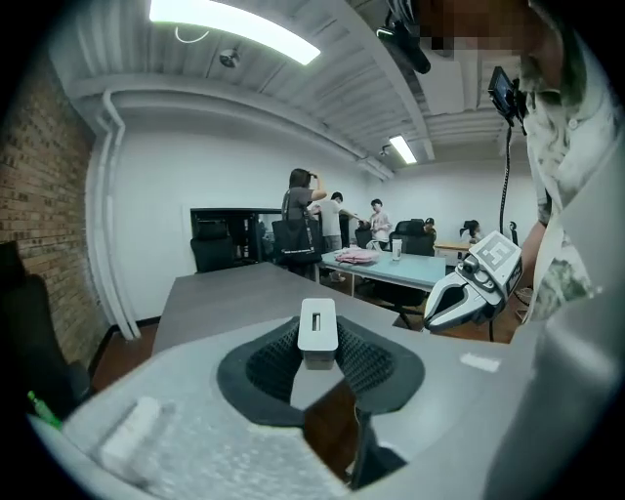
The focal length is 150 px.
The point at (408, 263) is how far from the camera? 1.14 metres
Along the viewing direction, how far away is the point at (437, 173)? 2.68 metres
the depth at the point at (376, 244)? 2.20 metres
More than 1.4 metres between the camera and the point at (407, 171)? yep
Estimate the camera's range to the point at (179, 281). 0.76 metres
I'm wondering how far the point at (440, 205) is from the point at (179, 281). 4.57 metres
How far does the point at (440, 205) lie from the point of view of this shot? 2.78 metres
